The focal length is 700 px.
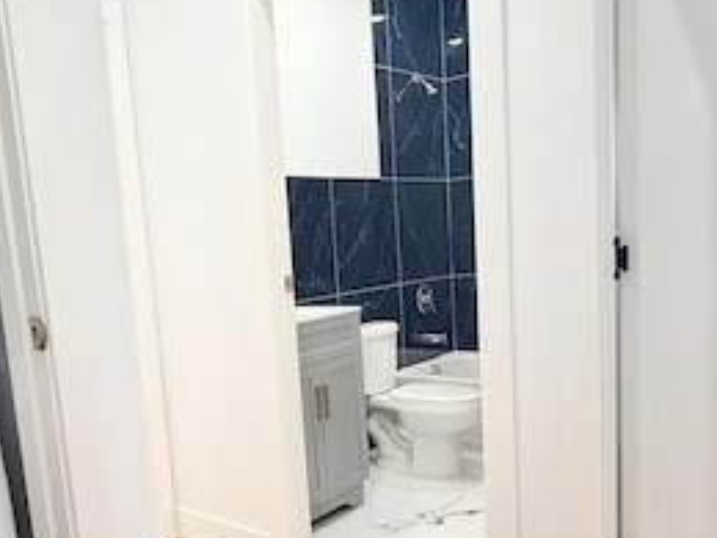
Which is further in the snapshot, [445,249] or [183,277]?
[445,249]

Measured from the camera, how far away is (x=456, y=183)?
4199 mm

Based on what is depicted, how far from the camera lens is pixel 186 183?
239 centimetres

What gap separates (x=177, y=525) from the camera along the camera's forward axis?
2.55 meters

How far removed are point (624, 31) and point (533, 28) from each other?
190mm

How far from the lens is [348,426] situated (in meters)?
2.82

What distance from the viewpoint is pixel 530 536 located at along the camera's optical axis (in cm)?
175

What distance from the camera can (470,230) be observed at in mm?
4285

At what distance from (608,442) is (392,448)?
1.76 metres

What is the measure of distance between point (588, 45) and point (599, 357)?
66 centimetres

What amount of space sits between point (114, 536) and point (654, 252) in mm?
1346

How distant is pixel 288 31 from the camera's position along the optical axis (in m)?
3.26

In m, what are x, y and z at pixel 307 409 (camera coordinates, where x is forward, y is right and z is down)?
(2.60, -0.20, 0.54)

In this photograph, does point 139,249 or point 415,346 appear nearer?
point 139,249

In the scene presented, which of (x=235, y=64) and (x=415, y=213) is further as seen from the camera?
(x=415, y=213)

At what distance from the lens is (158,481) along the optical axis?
2.54 m

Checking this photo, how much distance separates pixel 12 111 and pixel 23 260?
23cm

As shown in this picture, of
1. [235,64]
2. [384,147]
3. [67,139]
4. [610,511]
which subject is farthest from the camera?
[384,147]

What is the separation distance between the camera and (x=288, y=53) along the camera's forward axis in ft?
10.7

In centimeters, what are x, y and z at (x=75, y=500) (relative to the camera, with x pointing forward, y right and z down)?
(107, -47, 38)

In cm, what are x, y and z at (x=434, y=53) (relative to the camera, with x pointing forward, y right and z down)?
(417, 38, -115)

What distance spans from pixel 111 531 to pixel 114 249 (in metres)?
0.48

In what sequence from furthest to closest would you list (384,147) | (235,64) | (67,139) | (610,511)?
(384,147), (235,64), (610,511), (67,139)
